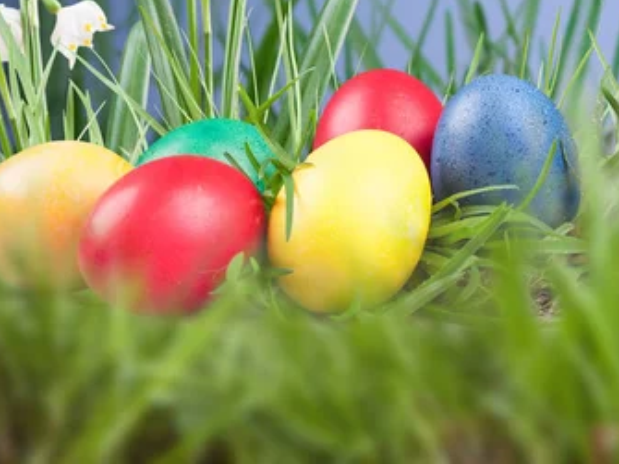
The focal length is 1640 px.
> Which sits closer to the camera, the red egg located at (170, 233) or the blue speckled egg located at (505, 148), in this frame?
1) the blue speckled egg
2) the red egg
2) the red egg
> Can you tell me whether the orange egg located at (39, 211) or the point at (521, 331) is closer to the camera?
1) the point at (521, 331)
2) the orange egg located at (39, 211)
1) the point at (521, 331)
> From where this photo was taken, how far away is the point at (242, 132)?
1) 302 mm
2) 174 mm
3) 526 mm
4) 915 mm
3) 526 mm
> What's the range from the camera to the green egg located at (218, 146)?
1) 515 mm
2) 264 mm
1) 515 mm
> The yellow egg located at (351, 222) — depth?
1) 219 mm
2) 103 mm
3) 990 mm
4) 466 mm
4) 466 mm
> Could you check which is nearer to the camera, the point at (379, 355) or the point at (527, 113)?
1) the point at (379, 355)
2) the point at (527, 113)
1) the point at (379, 355)
